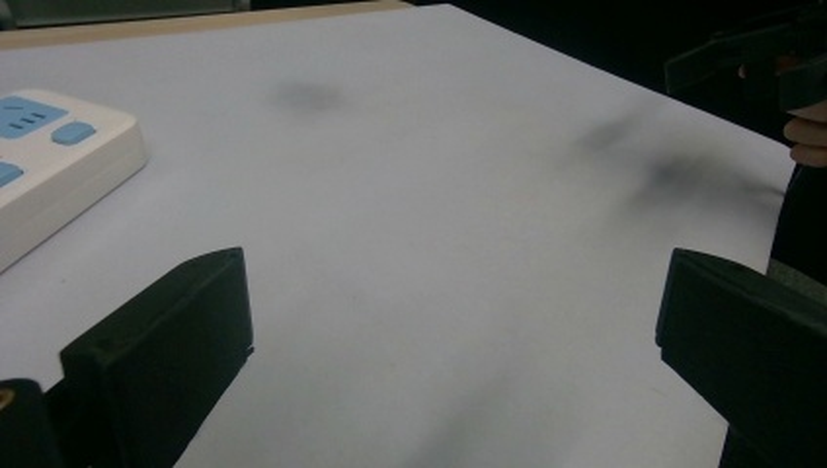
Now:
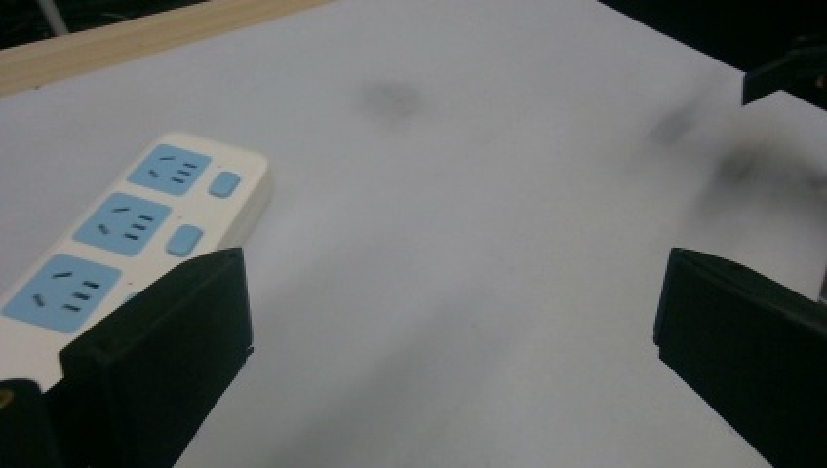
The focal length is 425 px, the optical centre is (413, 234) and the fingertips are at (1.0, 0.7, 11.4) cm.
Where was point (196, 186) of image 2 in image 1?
[36, 132]
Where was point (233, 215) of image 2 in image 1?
[70, 161]
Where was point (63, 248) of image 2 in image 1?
out of view
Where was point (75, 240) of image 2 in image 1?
out of view
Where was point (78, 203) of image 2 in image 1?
out of view
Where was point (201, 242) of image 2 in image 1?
[19, 180]
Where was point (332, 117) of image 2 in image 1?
[237, 105]
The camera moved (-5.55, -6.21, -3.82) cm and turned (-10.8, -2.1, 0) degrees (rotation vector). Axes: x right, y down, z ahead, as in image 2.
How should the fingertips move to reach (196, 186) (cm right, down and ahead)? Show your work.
Match in image 1: (36, 132)
Lens distortion: small
Corrected for the turn = (36, 132) rotated by (10.8, 2.1, 0) degrees = (40, 47)
Disparity in x = 40 - 196 = -156 px
Pixels from centre = 40 - 413 = -373 px
Depth = (focal length × move right - pixels from centre × move ahead) / disparity = (425 × (-5.55) - (-373) × (-3.82)) / (-156) = (-2358.75 - 1424.86) / (-156) = -3783.61 / (-156) = 24.3 cm
Right of the camera ≈ -12.6 cm
Down from the camera ≈ -2.8 cm
Offset = (right, down, depth) - fingertips = (-12.6, -2.8, 24.3) - (1.0, 0.7, 11.4) = (-13.6, -3.5, 12.9) cm
Between the fingers? no
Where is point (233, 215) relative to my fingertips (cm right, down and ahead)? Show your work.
Match in image 1: (70, 161)
Lens distortion: small
Corrected for the turn = (70, 161) rotated by (10.8, 2.1, 0) degrees = (78, 78)
Disparity in x = 78 - 233 = -155 px
Pixels from centre = 78 - 413 = -335 px
Depth = (focal length × move right - pixels from centre × move ahead) / disparity = (425 × (-5.55) - (-335) × (-3.82)) / (-155) = (-2358.75 - 1279.7) / (-155) = -3638.45 / (-155) = 23.5 cm
Right of the camera ≈ -10.1 cm
Down from the camera ≈ -1.1 cm
Offset = (right, down, depth) - fingertips = (-10.1, -1.1, 23.5) - (1.0, 0.7, 11.4) = (-11.1, -1.8, 12.1) cm
Between the fingers? no
